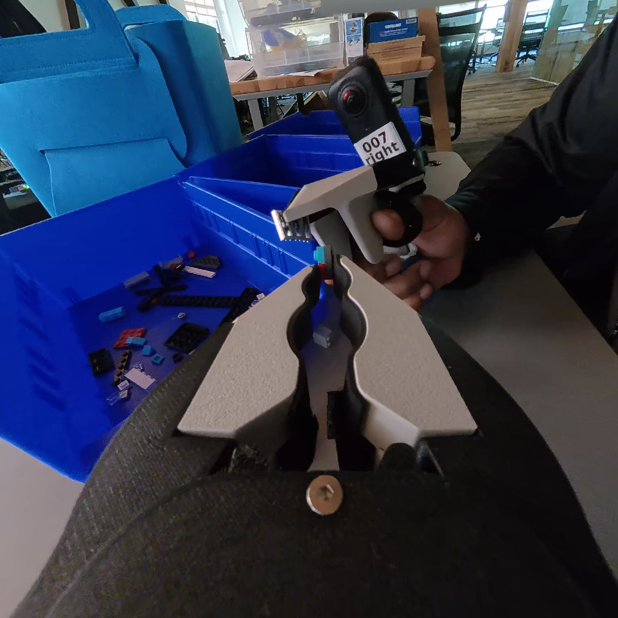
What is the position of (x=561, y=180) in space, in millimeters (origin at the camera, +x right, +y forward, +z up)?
(286, 312, 146)

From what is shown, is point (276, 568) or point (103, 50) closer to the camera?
point (276, 568)

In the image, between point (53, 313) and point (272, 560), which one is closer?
point (272, 560)

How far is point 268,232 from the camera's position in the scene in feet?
0.925

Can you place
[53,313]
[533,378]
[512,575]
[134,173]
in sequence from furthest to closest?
[134,173]
[53,313]
[533,378]
[512,575]

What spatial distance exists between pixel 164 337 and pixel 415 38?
4.968 feet

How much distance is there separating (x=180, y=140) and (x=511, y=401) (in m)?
0.523

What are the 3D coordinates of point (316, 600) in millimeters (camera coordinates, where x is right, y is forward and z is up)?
(1, 42, -39)

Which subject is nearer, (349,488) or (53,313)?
(349,488)

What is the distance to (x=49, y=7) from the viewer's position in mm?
3820

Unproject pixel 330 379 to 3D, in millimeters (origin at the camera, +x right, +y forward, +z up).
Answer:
(19, 261, -60)

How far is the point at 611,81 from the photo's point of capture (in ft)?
0.789

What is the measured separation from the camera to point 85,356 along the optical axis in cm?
32.0

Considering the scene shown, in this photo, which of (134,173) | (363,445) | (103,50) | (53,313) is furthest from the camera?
(134,173)

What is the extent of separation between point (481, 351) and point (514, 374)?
0.030 meters

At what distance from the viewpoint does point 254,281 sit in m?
0.362

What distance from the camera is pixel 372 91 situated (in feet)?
0.731

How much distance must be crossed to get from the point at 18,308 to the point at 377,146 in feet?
1.119

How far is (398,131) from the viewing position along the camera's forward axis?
0.237 m

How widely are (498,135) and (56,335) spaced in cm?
403.8

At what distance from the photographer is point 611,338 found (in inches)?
9.77

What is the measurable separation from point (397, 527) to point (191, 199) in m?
0.433

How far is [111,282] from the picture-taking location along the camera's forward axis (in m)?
0.408
